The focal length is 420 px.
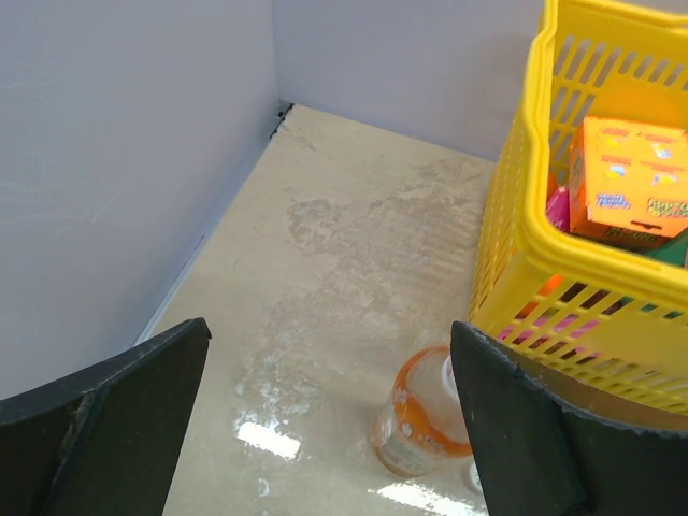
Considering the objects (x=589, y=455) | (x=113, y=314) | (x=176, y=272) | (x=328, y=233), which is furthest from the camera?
(x=328, y=233)

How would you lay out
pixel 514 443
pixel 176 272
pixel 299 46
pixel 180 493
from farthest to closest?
pixel 299 46 > pixel 176 272 > pixel 180 493 > pixel 514 443

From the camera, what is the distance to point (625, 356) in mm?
331

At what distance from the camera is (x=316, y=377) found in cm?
41.8

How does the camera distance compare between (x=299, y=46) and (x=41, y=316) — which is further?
(x=299, y=46)

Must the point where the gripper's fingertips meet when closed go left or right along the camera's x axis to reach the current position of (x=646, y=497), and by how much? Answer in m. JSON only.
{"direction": "right", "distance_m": 0.048}

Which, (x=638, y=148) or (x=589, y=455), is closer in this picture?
(x=589, y=455)

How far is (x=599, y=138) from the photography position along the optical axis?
1.435 feet

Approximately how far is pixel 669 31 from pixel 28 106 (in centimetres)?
52.8

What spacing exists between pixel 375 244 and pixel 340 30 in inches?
10.99

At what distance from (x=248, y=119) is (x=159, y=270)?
0.242 meters

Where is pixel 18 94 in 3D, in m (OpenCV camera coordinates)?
(-0.203, -0.102, 0.254)

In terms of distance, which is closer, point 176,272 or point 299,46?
point 176,272

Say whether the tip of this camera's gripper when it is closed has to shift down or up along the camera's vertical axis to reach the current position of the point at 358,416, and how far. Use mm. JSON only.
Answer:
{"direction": "down", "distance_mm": 125}

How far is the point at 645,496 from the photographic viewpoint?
5.5 cm

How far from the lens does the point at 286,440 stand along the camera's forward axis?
0.385 metres

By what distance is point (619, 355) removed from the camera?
332mm

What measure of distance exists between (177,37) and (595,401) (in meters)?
0.427

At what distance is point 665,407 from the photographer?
0.396m

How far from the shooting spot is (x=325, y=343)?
1.437ft

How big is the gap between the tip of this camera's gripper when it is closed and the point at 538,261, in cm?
15.4

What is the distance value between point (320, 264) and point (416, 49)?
295 millimetres

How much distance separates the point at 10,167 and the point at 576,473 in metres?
0.332

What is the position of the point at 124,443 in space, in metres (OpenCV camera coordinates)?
(-0.051, 0.041, 0.093)

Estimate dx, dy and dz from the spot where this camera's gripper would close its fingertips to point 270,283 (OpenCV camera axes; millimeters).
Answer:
(-82, 0, 320)

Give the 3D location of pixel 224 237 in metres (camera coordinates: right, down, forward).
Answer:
(-0.150, -0.029, 0.496)

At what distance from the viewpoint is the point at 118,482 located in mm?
91
